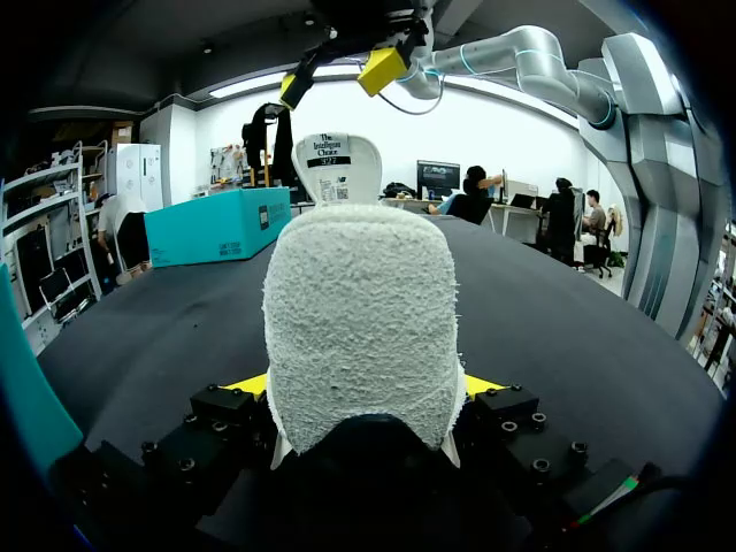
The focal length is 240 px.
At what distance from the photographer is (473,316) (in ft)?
0.763

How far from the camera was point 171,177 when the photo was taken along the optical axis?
225.7cm

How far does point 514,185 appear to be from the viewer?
2.883 m

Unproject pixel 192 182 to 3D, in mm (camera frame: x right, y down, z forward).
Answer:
(-2562, -1476, 2701)

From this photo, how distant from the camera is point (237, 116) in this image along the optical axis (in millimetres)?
2523

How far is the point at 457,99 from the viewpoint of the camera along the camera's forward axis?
254.5 cm

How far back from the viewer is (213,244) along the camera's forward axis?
42.5 cm

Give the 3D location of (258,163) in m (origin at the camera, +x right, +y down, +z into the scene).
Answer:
(-1.095, -1.202, 2.091)

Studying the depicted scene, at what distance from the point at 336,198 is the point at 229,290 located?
0.228m

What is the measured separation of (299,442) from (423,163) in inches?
128.98

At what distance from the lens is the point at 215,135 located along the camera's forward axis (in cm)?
258.3

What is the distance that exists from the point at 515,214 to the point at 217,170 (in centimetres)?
446.1

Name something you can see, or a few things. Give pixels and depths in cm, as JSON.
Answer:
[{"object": "shoe", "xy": [362, 323], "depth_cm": 5.6}]

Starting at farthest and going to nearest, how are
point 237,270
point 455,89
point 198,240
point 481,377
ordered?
point 455,89 > point 198,240 > point 237,270 > point 481,377

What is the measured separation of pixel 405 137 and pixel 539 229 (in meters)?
2.188

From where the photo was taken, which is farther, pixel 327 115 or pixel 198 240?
pixel 327 115

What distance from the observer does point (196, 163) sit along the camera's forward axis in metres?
2.687

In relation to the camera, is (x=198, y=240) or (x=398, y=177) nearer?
(x=198, y=240)
